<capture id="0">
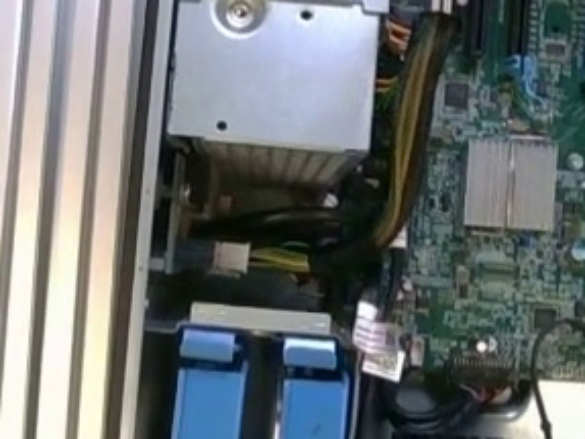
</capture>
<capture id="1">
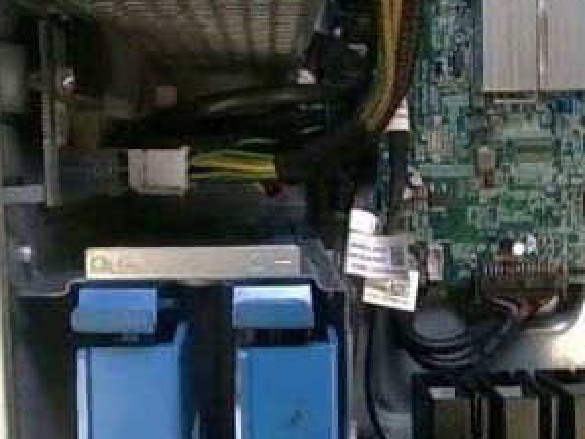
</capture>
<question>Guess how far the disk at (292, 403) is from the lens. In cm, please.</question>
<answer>16.6 centimeters</answer>
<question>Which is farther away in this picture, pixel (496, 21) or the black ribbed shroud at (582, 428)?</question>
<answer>Pixel (496, 21)</answer>
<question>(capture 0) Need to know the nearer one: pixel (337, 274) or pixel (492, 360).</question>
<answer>Pixel (337, 274)</answer>
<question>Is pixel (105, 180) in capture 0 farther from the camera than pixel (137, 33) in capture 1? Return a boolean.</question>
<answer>True</answer>
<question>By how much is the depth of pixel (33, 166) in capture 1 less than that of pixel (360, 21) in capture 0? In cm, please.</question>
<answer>7.9 centimeters</answer>
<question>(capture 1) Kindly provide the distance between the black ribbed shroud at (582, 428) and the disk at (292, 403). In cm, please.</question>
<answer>10.9 centimeters</answer>
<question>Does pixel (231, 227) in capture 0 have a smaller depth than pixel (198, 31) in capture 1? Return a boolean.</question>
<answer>False</answer>
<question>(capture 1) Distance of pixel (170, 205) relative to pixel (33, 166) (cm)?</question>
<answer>6.8 centimeters</answer>
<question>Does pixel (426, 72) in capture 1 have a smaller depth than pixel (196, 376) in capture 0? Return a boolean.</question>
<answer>False</answer>
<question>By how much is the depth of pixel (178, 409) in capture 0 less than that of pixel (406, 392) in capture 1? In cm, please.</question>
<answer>6.3 centimeters</answer>
